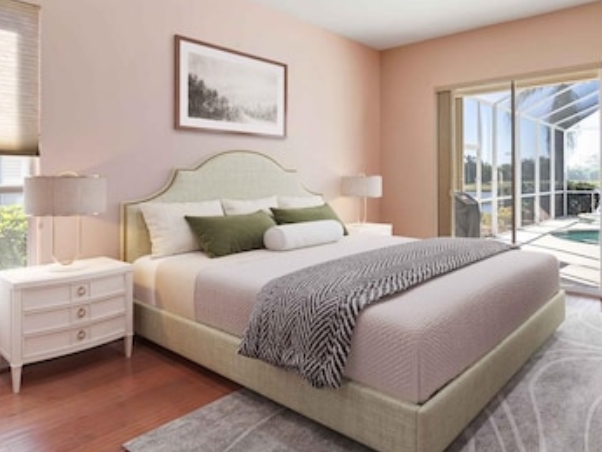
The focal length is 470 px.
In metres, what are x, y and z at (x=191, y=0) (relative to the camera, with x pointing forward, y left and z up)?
(3.81, 0.94, 1.94)

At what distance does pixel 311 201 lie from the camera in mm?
4719

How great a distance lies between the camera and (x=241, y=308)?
2.63 meters

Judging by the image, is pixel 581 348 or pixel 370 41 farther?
pixel 370 41

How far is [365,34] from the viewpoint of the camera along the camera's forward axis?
5.30 m

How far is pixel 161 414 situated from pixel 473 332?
5.29ft

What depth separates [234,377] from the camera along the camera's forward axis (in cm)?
269

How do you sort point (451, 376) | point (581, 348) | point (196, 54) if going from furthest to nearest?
point (196, 54)
point (581, 348)
point (451, 376)

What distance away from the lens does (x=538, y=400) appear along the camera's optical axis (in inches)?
101

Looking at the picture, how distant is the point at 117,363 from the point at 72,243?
2.88ft

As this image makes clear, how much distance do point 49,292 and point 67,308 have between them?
14 centimetres

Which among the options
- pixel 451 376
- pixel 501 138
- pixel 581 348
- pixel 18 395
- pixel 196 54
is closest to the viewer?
pixel 451 376

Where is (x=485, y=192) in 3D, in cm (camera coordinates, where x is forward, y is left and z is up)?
(557, -225, 42)

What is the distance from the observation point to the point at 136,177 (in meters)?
3.64

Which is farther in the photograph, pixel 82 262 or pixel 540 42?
pixel 540 42

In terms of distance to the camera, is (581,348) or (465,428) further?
(581,348)

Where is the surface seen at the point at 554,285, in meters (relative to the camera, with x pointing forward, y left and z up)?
(3.35, -1.81, -0.41)

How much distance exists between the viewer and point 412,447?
1.91 metres

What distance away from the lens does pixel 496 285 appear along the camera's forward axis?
256cm

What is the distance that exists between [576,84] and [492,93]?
0.88 metres

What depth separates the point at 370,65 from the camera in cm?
592

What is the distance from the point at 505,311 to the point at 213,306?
5.37ft

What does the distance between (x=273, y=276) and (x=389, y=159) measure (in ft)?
12.5
